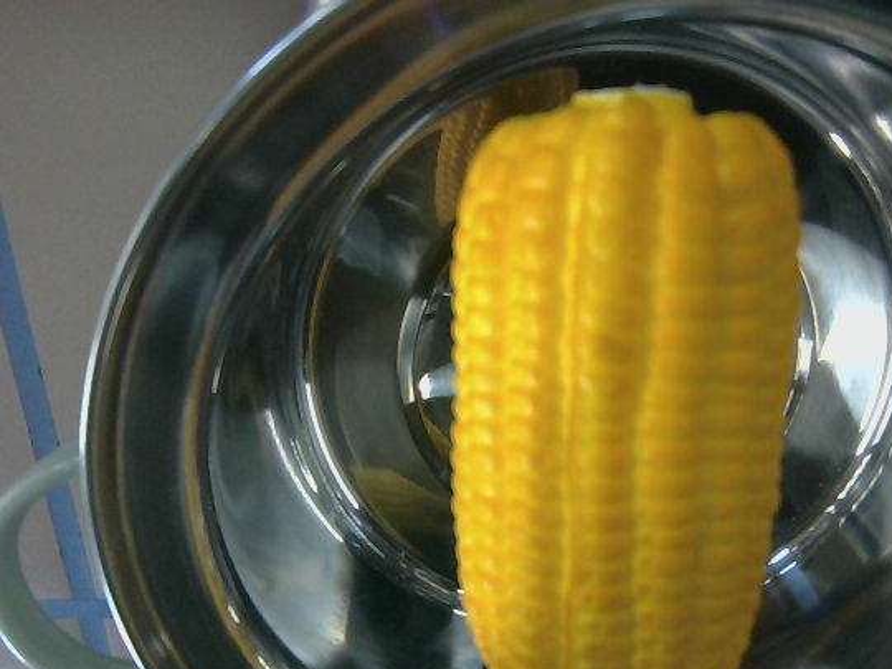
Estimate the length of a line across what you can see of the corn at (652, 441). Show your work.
Physical size ≈ 4.6 cm
Edge pixels: (453, 441), (780, 441)
Size in pixels = 780 - 453 = 327 px
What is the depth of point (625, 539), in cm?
10.0
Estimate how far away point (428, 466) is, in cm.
25.3
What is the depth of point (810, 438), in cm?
26.0
